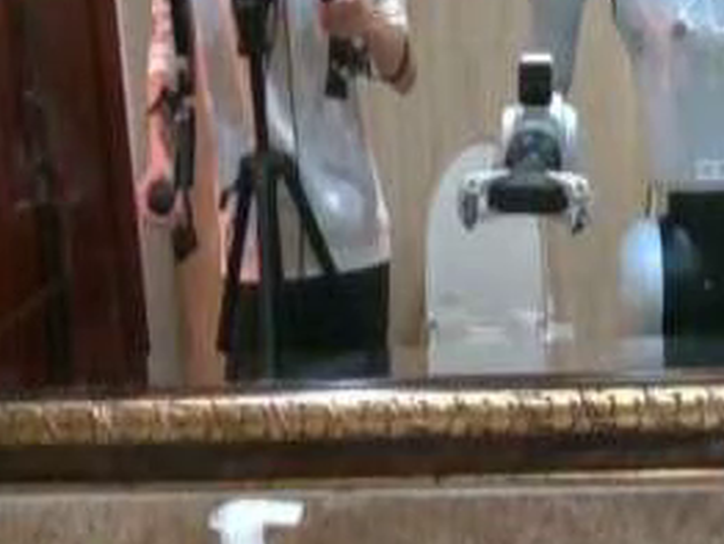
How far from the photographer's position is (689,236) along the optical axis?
0.780 m

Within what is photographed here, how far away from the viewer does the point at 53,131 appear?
2051mm

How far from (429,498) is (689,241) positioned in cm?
34.1

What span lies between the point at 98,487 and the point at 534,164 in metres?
0.351

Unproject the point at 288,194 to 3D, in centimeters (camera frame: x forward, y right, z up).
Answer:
(119.7, -9.2, 7.2)

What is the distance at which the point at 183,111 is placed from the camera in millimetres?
1181

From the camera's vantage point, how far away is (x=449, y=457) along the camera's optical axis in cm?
57.7

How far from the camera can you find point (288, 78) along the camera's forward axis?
1.202m

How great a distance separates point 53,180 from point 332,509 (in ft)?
5.340

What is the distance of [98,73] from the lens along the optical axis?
6.665ft

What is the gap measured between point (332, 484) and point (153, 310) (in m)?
1.586

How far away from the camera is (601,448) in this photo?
1.830ft

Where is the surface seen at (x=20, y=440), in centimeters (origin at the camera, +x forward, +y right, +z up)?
(61.0, -22.3, -8.5)

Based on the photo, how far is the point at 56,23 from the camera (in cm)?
201.9

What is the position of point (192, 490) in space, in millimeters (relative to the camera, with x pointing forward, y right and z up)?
(606, -112, -110)

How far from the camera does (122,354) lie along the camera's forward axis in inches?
83.70
